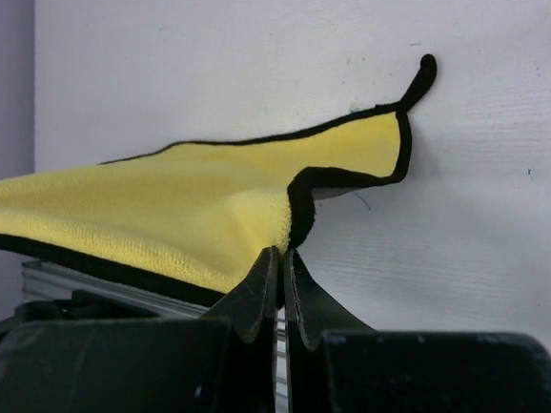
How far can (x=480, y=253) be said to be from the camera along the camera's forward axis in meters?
0.30

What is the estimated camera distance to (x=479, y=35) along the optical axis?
0.965ft

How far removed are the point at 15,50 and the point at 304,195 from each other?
812mm

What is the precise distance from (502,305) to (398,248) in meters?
0.09

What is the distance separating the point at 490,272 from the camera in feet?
0.96

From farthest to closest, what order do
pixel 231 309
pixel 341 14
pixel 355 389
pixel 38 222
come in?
pixel 341 14 > pixel 38 222 > pixel 231 309 > pixel 355 389

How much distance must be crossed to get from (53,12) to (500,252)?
77.9 centimetres

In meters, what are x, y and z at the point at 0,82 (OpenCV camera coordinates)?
(-0.507, -0.228, 0.700)

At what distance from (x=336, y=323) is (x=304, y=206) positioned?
7.2 cm

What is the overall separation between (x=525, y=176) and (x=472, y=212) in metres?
0.05

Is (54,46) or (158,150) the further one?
(54,46)

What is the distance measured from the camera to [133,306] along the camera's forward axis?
543mm

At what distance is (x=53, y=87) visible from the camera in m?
0.67

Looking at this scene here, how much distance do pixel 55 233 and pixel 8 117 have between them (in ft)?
2.17

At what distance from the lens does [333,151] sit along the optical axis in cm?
35.6

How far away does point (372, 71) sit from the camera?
1.130 feet

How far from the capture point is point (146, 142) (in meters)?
0.53

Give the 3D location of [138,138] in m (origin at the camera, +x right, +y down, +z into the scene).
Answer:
(-0.195, -0.096, 0.540)

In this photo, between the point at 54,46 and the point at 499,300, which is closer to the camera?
the point at 499,300

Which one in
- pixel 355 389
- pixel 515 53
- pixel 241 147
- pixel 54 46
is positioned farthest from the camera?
pixel 54 46

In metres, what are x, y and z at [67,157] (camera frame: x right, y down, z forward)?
(-0.359, -0.084, 0.651)

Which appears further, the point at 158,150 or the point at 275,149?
the point at 158,150

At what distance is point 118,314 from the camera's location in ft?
1.83
